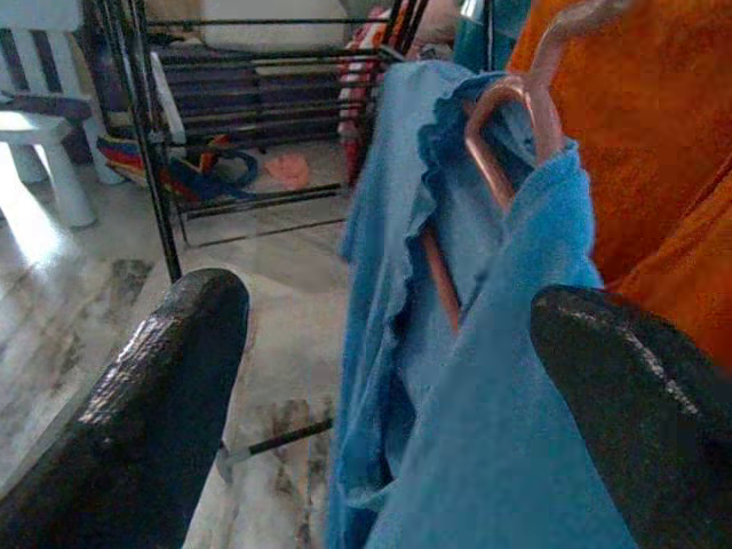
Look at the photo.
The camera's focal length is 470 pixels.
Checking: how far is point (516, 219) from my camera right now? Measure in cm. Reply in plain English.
Close to 13.2 centimetres.

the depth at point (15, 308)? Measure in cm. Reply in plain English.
Point (15, 308) sits about 103.0 centimetres away.

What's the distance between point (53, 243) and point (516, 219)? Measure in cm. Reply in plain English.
I get 138.2 centimetres.

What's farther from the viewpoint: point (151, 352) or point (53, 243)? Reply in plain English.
The farther one is point (53, 243).

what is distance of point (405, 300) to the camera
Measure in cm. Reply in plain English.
It's 23.7 centimetres away.

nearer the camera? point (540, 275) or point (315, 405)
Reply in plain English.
Point (540, 275) sits closer.

